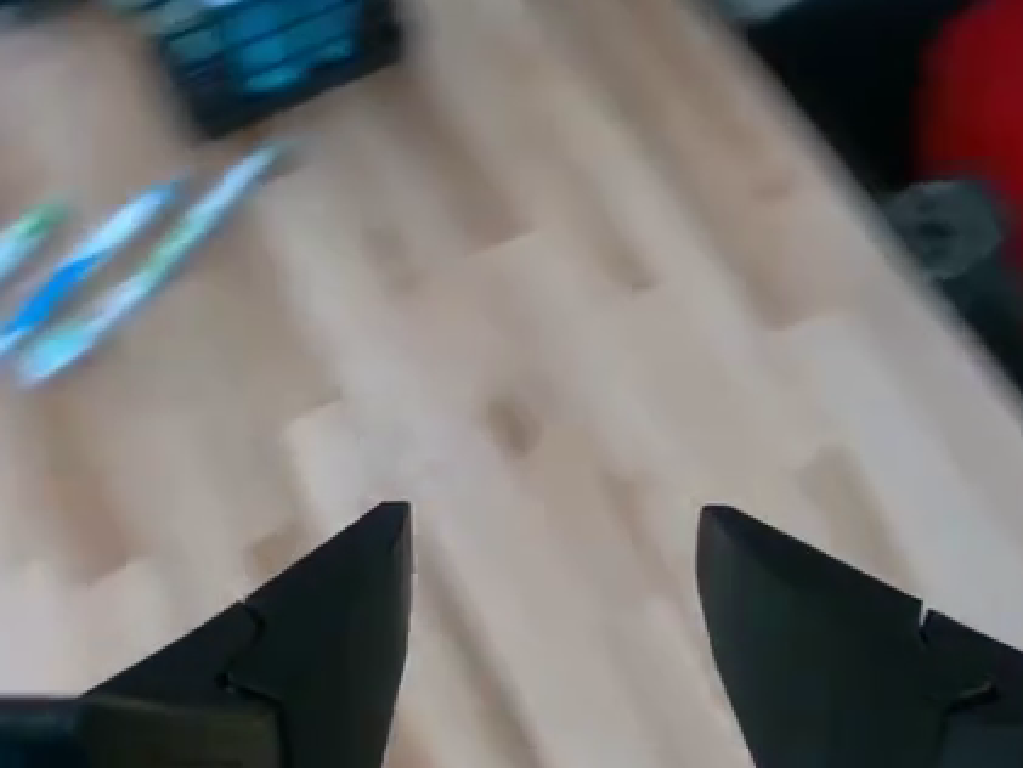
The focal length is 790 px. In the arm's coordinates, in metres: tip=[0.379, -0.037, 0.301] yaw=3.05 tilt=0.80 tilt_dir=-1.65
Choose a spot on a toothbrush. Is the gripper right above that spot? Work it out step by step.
Toothbrush: pixel (15, 241)
Going straight down, the gripper lands at: (513, 723)
Error right in the image ≈ -0.274 m
Error up in the image ≈ 0.246 m
Image right, in the arm's axes = (cos(yaw), sin(yaw)) = (cos(3.05), sin(3.05)) = (-0.996, 0.091)
Image up, in the arm's axes = (-sin(yaw), cos(yaw)) = (-0.091, -0.996)
Move = error right * image right + error up * image up = -0.274 * (-0.996, 0.091) + 0.246 * (-0.091, -0.996) = (0.251, -0.270) m
Target = tip + move = (0.379, -0.037) + (0.251, -0.270) = (0.630, -0.307) m
Length of the move = sqrt(0.251^2 + (-0.270)^2) = 0.369 m
Lined up (within 0.02 m)? 0.369 >= 0.02, so no
